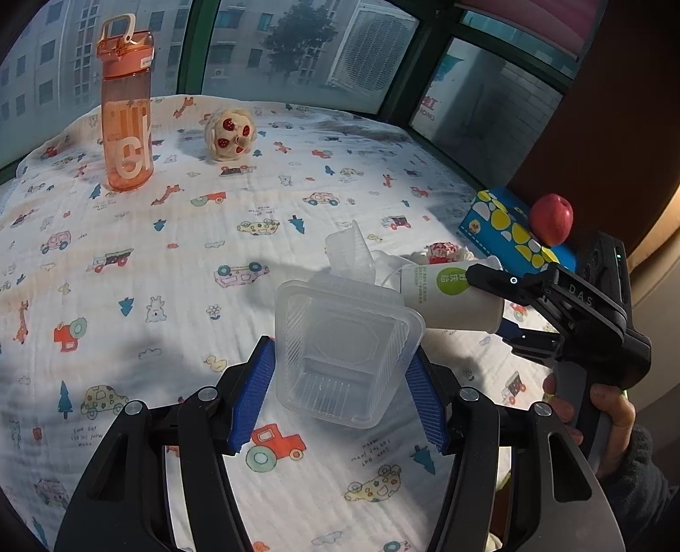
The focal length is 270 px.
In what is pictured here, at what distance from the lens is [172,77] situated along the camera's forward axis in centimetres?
34.3

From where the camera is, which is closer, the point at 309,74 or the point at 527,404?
the point at 527,404

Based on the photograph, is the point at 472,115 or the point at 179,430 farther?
the point at 472,115

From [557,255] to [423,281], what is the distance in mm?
330

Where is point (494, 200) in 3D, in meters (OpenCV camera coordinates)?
(0.259, -0.126, 0.382)

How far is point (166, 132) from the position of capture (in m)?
0.375

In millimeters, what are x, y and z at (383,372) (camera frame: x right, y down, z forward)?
(21, 46, 122)

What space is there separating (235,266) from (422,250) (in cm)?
24.4

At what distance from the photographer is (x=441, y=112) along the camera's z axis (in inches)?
33.66

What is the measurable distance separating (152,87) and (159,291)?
0.463m

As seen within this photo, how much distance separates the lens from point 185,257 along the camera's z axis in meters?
0.236

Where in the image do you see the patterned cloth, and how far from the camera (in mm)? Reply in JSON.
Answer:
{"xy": [164, 262], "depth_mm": 223}

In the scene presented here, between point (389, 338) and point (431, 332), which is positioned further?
point (431, 332)

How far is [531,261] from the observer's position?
13.58 inches

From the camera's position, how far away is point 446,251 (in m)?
0.284

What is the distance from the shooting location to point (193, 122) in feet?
1.347

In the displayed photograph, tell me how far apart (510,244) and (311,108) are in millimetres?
562

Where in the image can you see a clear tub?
[344, 354]

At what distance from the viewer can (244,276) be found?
24.7 cm
